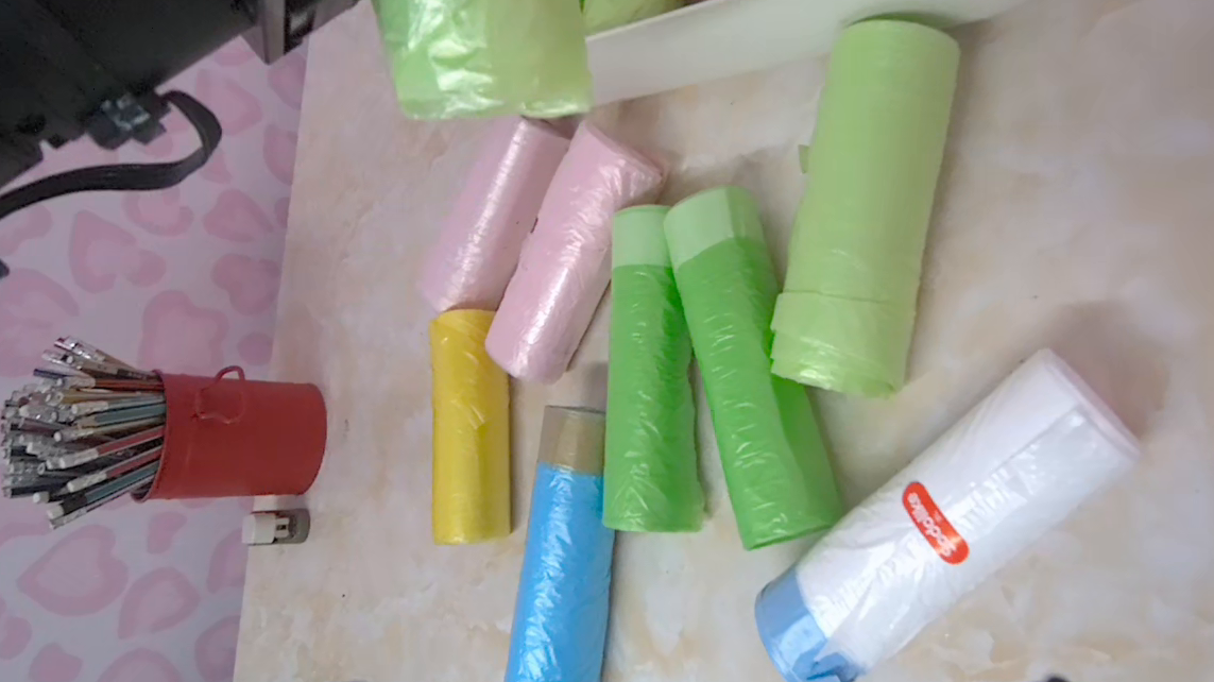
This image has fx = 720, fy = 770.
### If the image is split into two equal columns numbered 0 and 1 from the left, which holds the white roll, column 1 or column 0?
column 1

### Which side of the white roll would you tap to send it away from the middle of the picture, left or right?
left

